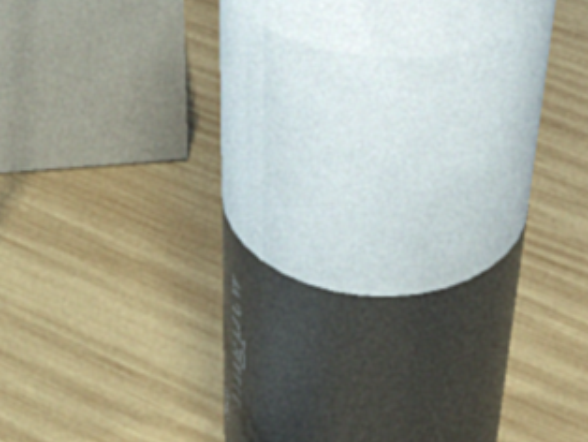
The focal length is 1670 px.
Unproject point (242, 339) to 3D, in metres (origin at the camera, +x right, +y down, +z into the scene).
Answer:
(-0.015, 0.034, 0.487)

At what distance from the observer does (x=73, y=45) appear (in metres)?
0.69

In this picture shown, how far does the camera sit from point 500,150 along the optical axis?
0.43 meters

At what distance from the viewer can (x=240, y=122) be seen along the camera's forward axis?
17.23 inches

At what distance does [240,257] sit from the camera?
468mm

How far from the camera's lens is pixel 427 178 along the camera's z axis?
42.3 cm

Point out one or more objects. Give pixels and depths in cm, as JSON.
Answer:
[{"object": "bottle", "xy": [377, 162], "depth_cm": 41.8}]

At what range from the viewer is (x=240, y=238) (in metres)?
0.46

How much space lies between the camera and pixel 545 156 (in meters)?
0.75

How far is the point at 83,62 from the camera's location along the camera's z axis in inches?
27.43
